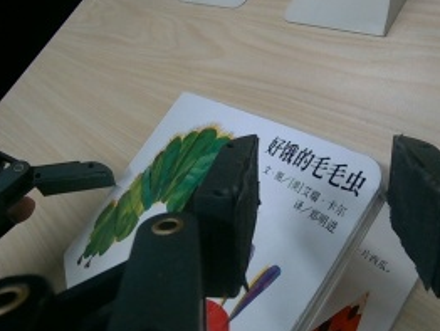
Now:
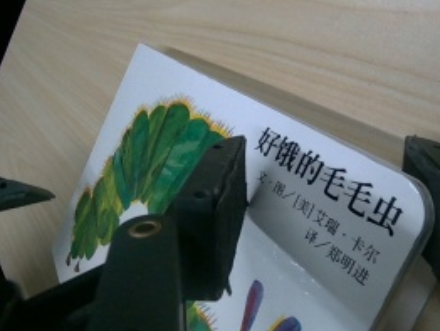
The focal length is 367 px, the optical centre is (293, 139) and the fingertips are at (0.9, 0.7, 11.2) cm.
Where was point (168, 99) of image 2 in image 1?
[201, 126]
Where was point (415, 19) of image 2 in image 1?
[398, 85]
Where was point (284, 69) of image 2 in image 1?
[303, 110]
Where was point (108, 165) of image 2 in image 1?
[136, 180]
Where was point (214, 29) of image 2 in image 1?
[246, 78]
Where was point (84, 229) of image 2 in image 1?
[102, 232]
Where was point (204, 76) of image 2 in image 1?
[232, 108]
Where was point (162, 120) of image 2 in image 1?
[192, 141]
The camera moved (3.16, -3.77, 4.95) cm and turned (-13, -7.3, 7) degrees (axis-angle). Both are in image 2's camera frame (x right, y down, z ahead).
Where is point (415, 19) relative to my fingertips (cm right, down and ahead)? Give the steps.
Same point in image 1: (398, 85)
Lens distortion: small
Corrected for the turn = (398, 85) rotated by (13, 7.3, -7) degrees = (446, -27)
Shift in y = -27 - 19 = -46 px
Pixels from centre = -27 - 139 = -166 px
Depth = (focal length × move down - pixels from centre × move ahead) / shift = (367 × (-3.77) - (-166) × 4.95) / (-46) = (-1383.59 - (-821.7)) / (-46) = -561.89 / (-46) = 12.2 cm
Right of the camera = (x - centre x) × depth / focal length = (415 - 293) × 12.2 / 367 = 4.1 cm
Down from the camera = (y - centre y) × depth / focal length = (19 - 139) × 12.2 / 367 = -4.0 cm
Offset = (right, down, depth) - fingertips = (4.1, -4.0, 12.2) - (0.9, 0.7, 11.2) = (3.2, -4.7, 1.0) cm
Would closing now pinch that exact spot? no
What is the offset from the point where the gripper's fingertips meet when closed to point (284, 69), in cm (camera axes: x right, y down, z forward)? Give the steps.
Same point in image 1: (303, 110)
Lens distortion: small
Corrected for the turn = (303, 110) rotated by (13, 7.3, -7) degrees = (343, 18)
Shift in x = 343 - 284 = 59 px
Pixels from centre = 343 - 293 = 50 px
Depth = (focal length × move right - pixels from centre × move ahead) / shift = (367 × 3.16 - 50 × 4.95) / 59 = (1159.72 - 247.5) / 59 = 912.22 / 59 = 15.5 cm
Right of the camera = (x - centre x) × depth / focal length = (284 - 293) × 15.5 / 367 = -0.4 cm
Down from the camera = (y - centre y) × depth / focal length = (69 - 139) × 15.5 / 367 = -3.0 cm
Offset = (right, down, depth) - fingertips = (-0.4, -3.0, 15.5) - (0.9, 0.7, 11.2) = (-1.3, -3.7, 4.3) cm
Would closing now pinch that exact spot? no
